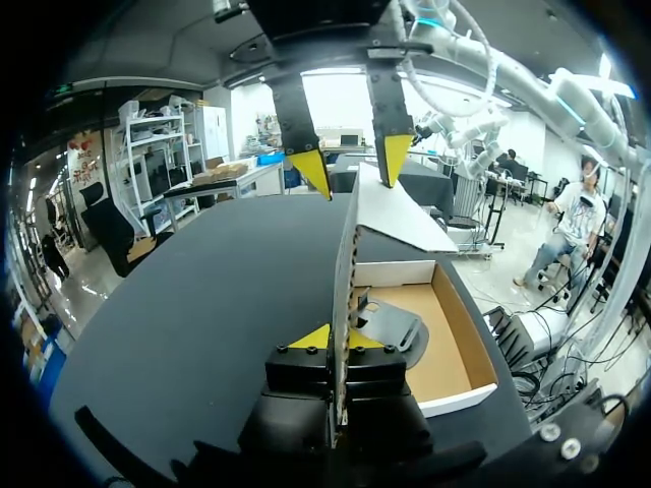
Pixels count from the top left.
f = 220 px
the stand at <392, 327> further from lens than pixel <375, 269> no
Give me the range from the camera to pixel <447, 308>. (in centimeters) Around 24.9 cm.
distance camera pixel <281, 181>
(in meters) Close to 2.237 m.
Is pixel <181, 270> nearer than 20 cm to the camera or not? no
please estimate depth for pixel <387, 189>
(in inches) Maybe 5.4 in.
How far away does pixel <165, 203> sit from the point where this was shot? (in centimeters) Depth: 224.3 cm.
